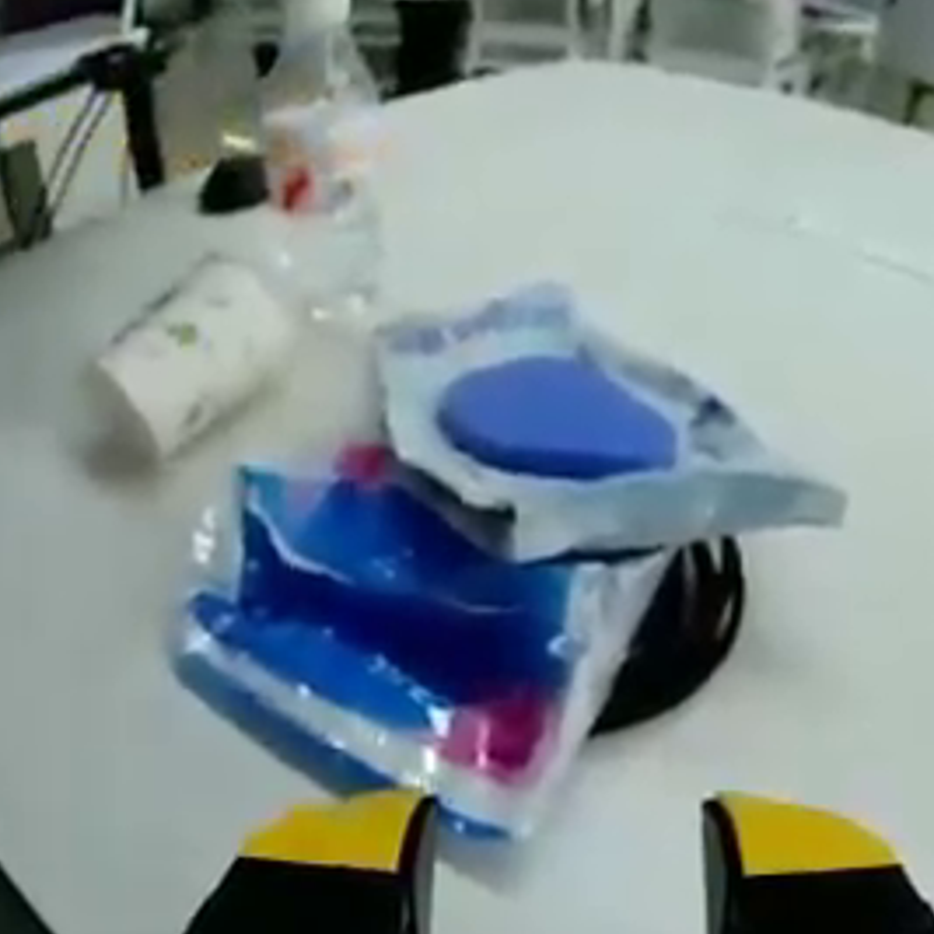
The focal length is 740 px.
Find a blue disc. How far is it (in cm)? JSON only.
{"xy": [536, 414], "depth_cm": 26.3}
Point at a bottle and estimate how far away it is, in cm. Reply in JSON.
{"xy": [320, 96], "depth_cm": 30.6}
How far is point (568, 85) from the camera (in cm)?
91.5
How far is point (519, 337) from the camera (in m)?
0.345
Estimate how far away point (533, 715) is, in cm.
17.6
